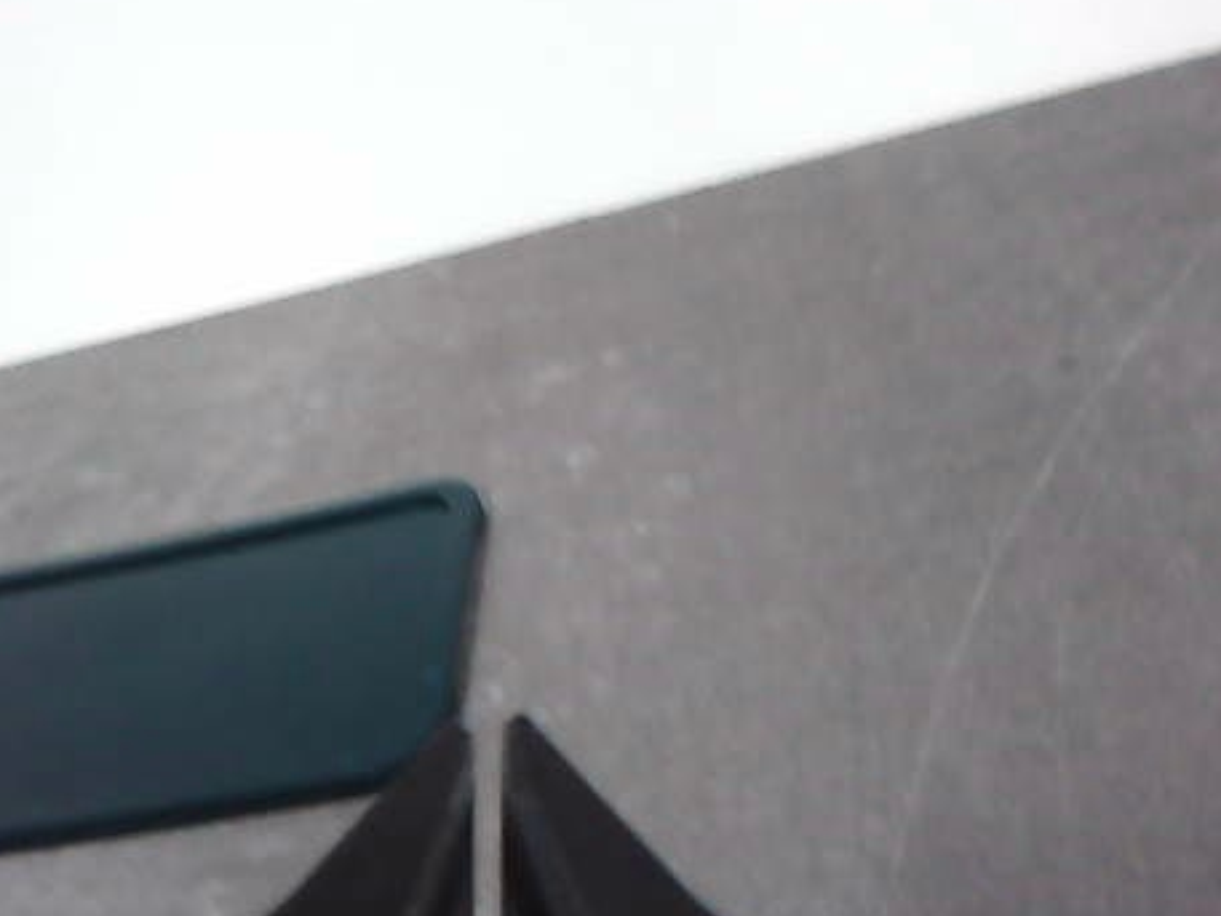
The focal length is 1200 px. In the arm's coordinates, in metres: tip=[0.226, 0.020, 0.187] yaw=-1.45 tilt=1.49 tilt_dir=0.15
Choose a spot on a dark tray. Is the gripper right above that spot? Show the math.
Dark tray: pixel (137, 687)
Where the gripper would land: below the picture
Error right in the picture: about -0.181 m
Error up in the picture: about 0.266 m
Picture right, in the arm's axes = (cos(yaw), sin(yaw)) = (cos(-1.45), sin(-1.45)) = (0.121, -0.993)
Picture up, in the arm's axes = (-sin(yaw), cos(yaw)) = (0.993, 0.121)
Move = error right * picture right + error up * picture up = -0.181 * (0.121, -0.993) + 0.266 * (0.993, 0.121) = (0.242, 0.212) m
Target = tip + move = (0.226, 0.020) + (0.242, 0.212) = (0.468, 0.232) m
Length of the move = sqrt(0.242^2 + 0.212^2) = 0.322 m
Lined up (within 0.02 m)? 0.322 >= 0.02, so no
